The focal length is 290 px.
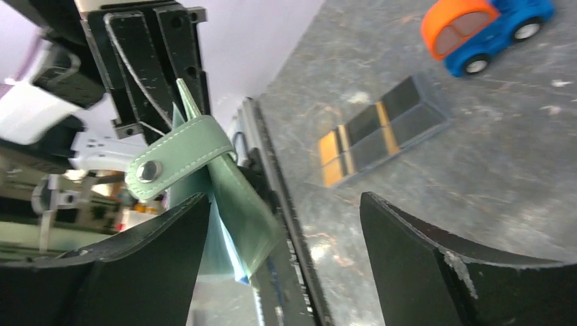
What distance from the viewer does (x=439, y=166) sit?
32.5 centimetres

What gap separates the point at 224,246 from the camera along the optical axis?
14.9cm

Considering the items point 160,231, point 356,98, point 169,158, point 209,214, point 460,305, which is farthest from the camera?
point 356,98

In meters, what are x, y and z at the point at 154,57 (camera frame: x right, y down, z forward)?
(-0.087, -0.070, 0.191)

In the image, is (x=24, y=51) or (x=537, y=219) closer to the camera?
(x=537, y=219)

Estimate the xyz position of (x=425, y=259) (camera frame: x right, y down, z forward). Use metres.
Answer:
(0.038, 0.027, 0.081)

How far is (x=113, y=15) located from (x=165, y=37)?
0.098 feet

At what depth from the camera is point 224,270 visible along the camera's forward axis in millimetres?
152

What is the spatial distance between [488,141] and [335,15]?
0.415 m

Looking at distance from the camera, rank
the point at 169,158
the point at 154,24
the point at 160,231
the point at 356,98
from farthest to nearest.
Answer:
the point at 356,98, the point at 154,24, the point at 169,158, the point at 160,231

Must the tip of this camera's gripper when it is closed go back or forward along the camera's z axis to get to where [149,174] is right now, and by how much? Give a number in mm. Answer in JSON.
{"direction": "back", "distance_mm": 25}

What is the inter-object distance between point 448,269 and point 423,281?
15 millimetres

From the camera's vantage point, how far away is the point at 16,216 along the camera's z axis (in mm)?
4180

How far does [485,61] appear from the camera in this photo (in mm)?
306

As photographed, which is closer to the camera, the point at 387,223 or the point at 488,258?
the point at 488,258

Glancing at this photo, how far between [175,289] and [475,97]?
34.2 centimetres

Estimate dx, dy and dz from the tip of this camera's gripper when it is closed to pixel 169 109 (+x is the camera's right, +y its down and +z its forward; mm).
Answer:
(-77, -53, 45)

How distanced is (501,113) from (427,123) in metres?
0.072

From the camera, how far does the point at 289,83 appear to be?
2.165 ft

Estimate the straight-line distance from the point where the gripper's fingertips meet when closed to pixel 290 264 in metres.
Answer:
0.366

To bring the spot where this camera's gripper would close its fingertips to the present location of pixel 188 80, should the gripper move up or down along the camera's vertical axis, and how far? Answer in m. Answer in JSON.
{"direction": "up", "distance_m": 0.075}

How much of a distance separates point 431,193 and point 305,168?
0.240 meters

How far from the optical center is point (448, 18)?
28.0 centimetres

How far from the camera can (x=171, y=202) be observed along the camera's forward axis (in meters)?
0.138

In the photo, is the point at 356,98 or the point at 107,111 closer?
the point at 356,98

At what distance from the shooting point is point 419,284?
8.5 centimetres

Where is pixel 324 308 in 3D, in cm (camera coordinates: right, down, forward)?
(5.2, 19.9, 40.4)
